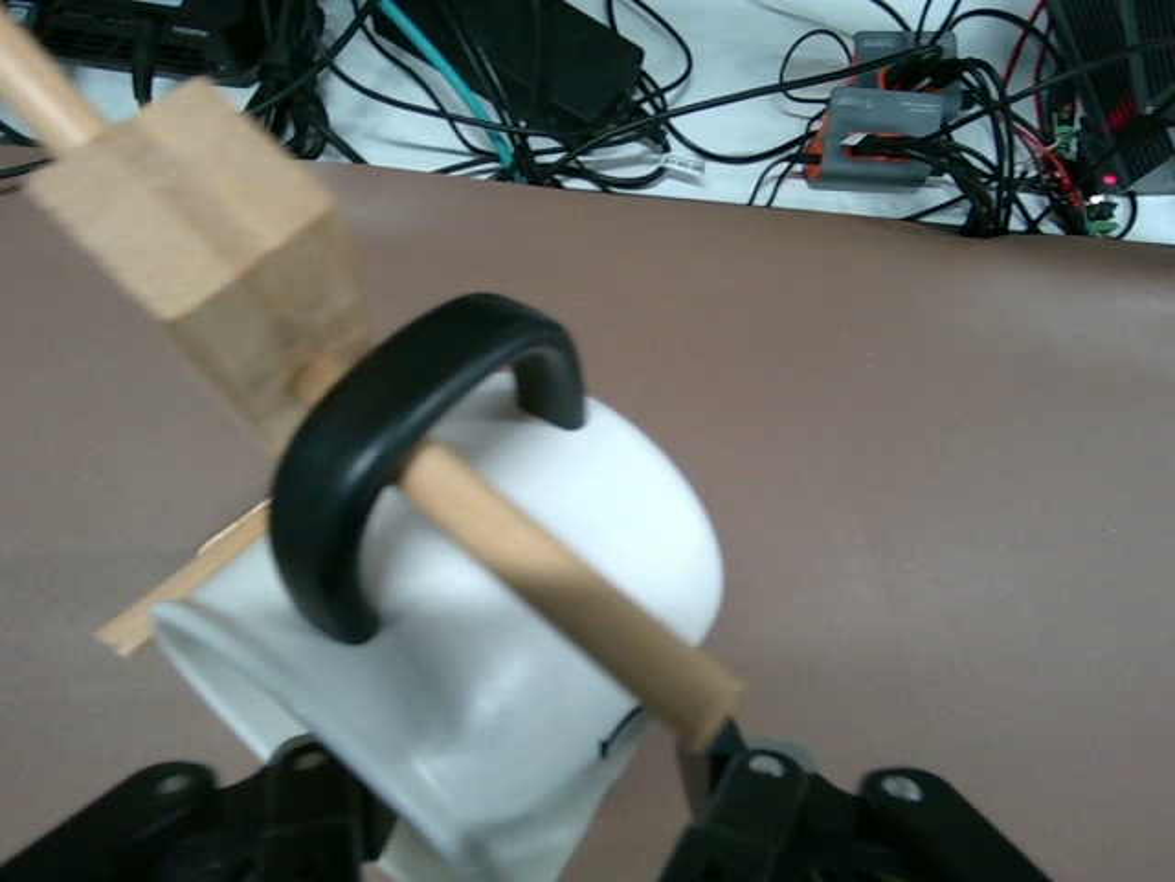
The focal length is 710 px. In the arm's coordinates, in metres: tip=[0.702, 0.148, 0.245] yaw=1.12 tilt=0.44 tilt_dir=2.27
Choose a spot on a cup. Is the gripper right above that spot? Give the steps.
Cup: pixel (496, 625)
Spot straight below the gripper: (548, 718)
Gap right in the picture ≈ -0.016 m
Gap up in the picture ≈ 0.017 m
Picture right, in the arm's axes = (cos(yaw), sin(yaw)) = (cos(1.12), sin(1.12)) = (0.436, 0.900)
Picture up, in the arm's axes = (-sin(yaw), cos(yaw)) = (-0.900, 0.436)
Move = gap right * picture right + gap up * picture up = -0.016 * (0.436, 0.900) + 0.017 * (-0.900, 0.436) = (-0.022, -0.007) m
New position = tip + move = (0.702, 0.148) + (-0.022, -0.007) = (0.680, 0.141) m
Length of the move = sqrt((-0.022)^2 + (-0.007)^2) = 0.023 m
Lined up (within 0.02 m)? 0.023 >= 0.02, so no
